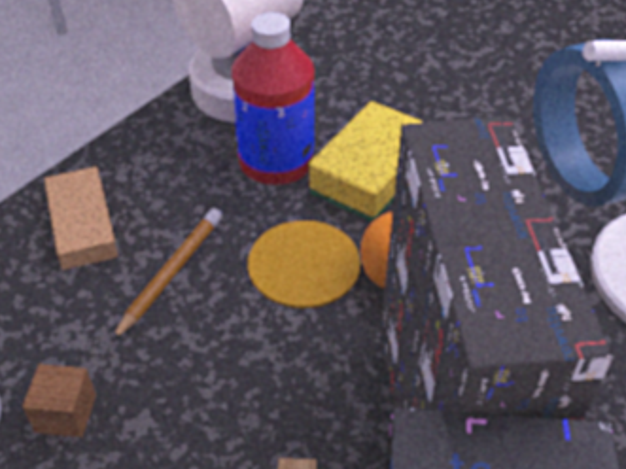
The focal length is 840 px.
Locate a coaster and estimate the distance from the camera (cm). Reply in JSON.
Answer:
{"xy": [303, 265], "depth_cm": 67.1}

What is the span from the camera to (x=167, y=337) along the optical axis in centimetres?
62.8

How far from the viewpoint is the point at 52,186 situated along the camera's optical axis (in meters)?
0.709

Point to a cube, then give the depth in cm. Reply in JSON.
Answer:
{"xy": [59, 399], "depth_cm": 55.2}

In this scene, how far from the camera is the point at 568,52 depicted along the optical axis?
1.590ft

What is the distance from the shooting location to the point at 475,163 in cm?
45.6

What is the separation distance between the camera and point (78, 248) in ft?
2.169

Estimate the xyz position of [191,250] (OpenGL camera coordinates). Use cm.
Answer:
(-9.8, -1.3, -67.6)

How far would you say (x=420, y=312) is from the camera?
467 millimetres

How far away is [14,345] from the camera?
62.2cm

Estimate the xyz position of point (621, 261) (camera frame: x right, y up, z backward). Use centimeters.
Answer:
(24.0, -2.1, -66.1)

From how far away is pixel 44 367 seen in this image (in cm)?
56.9
